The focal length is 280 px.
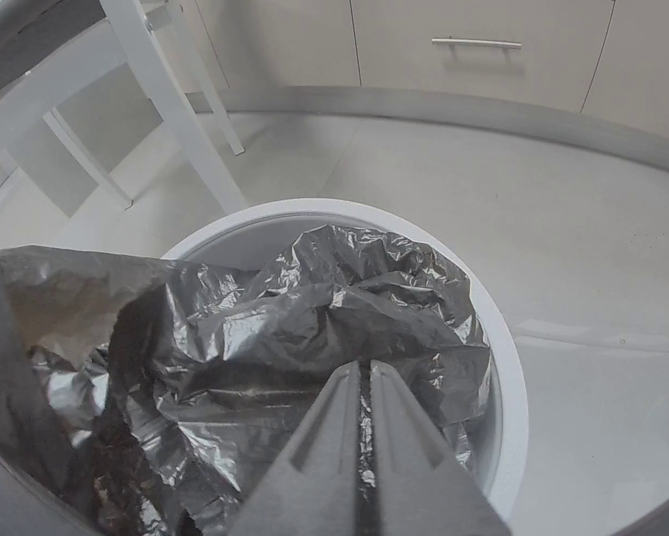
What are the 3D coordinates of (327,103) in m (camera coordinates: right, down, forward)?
(-0.024, -0.420, 0.644)

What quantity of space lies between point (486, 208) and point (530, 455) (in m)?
0.376

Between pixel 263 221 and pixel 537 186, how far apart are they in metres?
0.513

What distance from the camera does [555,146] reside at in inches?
18.71

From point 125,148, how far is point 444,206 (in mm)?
1013

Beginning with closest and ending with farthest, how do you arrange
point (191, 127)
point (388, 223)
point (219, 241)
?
1. point (388, 223)
2. point (219, 241)
3. point (191, 127)

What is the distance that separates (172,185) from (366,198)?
0.502 metres

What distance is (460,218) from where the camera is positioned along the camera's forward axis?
17.25 inches

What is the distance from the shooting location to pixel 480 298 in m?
0.120

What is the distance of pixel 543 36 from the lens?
282 mm

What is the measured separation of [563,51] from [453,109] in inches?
10.48

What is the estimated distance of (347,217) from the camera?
0.170 m

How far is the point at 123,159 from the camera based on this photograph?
2.579 ft

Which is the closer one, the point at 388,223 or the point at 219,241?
the point at 388,223

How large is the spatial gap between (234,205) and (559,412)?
1.568 ft

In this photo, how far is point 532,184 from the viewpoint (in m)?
0.441

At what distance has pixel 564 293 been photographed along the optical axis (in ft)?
1.109

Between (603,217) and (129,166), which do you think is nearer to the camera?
(603,217)

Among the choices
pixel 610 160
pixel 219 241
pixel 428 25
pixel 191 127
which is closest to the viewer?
pixel 219 241

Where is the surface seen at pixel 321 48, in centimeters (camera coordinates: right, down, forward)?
(-3.4, -44.0, 46.4)

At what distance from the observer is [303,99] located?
65.9cm

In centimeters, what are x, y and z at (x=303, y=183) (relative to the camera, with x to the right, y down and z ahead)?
(-6.4, -16.8, 55.0)

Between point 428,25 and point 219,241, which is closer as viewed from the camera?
point 219,241
